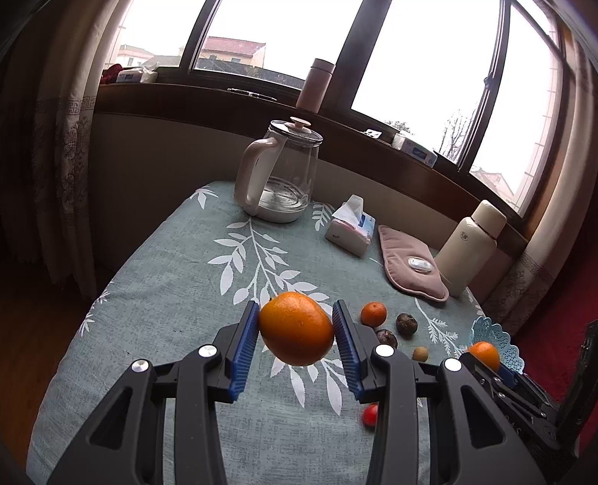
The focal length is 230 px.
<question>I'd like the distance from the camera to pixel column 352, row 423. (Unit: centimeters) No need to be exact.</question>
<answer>20 centimeters</answer>
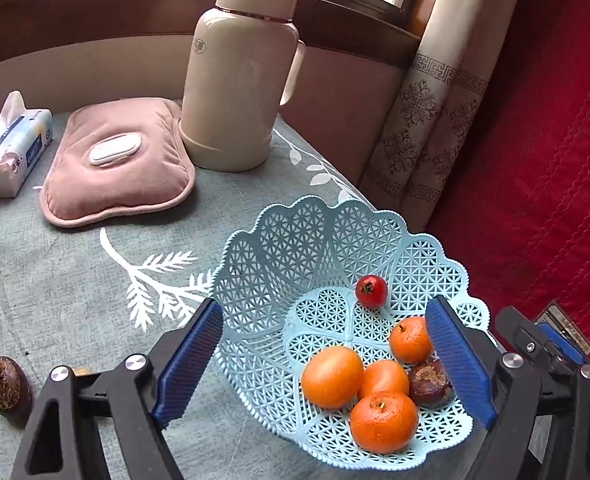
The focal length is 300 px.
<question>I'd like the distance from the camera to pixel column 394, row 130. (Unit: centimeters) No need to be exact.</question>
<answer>83 centimeters</answer>
